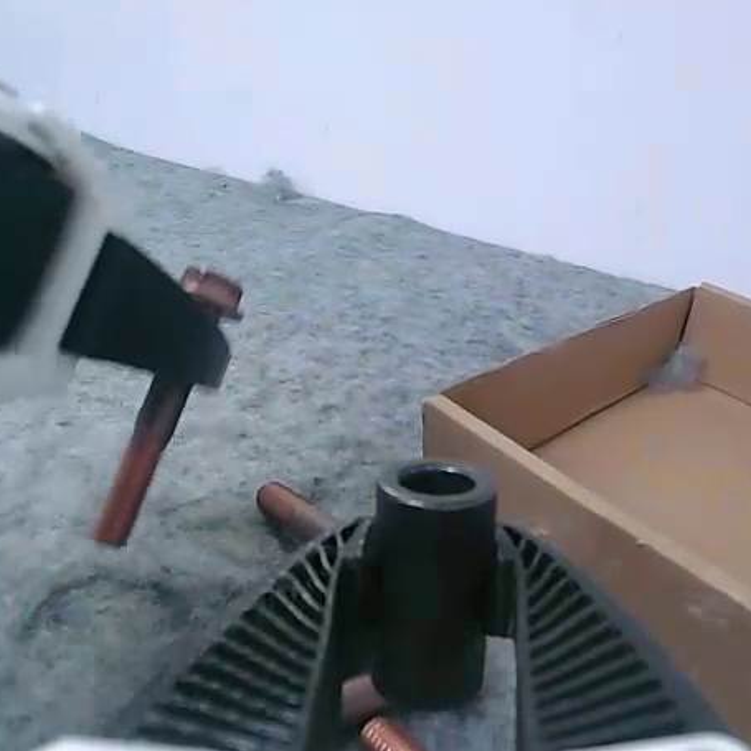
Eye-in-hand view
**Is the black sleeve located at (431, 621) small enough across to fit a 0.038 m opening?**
Yes.

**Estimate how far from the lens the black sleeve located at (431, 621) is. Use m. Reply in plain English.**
In this image, the depth of the black sleeve located at (431, 621) is roughly 0.115 m.

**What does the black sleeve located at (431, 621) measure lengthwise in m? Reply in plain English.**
The span of the black sleeve located at (431, 621) along its longest direction is 0.039 m.

